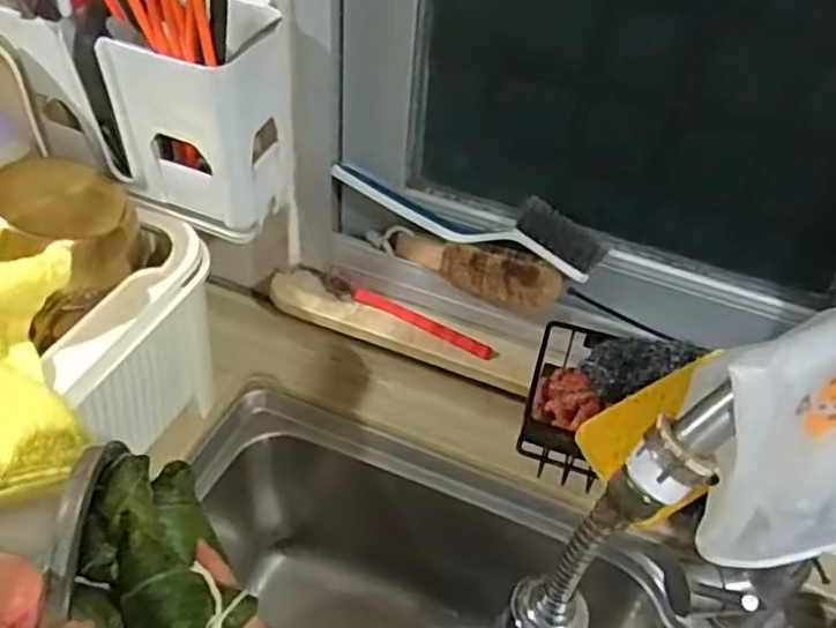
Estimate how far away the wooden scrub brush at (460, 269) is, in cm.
65.7
